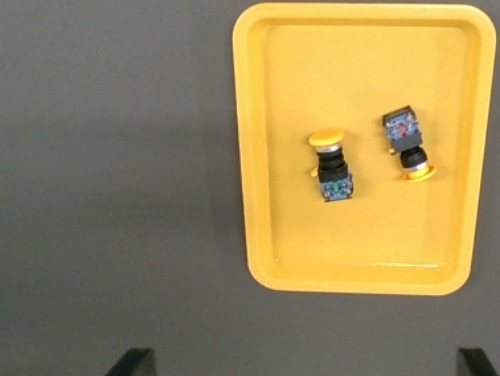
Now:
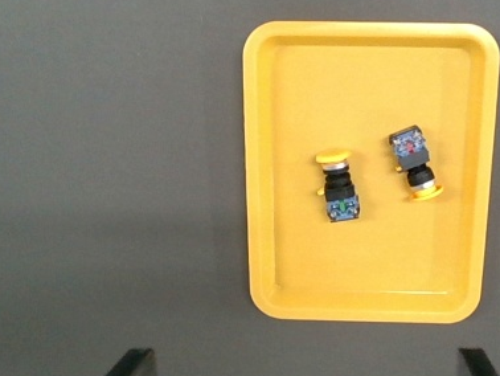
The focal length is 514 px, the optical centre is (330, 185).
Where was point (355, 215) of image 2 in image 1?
[348, 194]
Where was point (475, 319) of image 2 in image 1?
[465, 291]
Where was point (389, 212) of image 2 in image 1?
[382, 190]
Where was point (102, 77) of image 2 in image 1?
[93, 57]
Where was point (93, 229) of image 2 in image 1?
[94, 205]
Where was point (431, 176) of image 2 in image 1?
[424, 158]
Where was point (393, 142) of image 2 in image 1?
[386, 124]
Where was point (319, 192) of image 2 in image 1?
[313, 173]
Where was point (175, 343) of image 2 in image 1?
[179, 309]
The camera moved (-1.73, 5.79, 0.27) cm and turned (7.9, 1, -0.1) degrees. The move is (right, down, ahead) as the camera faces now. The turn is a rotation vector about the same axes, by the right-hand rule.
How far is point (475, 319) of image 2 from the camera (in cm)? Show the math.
Same point in image 1: (465, 291)
Lens distortion: small
Without the rotation = (465, 291) rotated by (-7.9, -1, 0.1) degrees = (460, 367)
Disparity in y = 367 − 319 = 48 px
Pixels from centre = 367 − 185 = 182 px
Depth = (focal length × move down − pixels from centre × move ahead) / disparity = (514 × 5.79 − 182 × 0.27) / 48 = (2976.06 − 49.14) / 48 = 2926.92 / 48 = 61.0 cm
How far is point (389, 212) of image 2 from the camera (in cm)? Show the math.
Same point in image 1: (382, 190)
Lens distortion: small
Without the rotation = (382, 190) rotated by (-7.9, -1, 0.1) degrees = (373, 261)
Disparity in y = 261 − 212 = 49 px
Pixels from centre = 261 − 185 = 76 px
Depth = (focal length × move down − pixels from centre × move ahead) / disparity = (514 × 5.79 − 76 × 0.27) / 49 = (2976.06 − 20.52) / 49 = 2955.54 / 49 = 60.3 cm
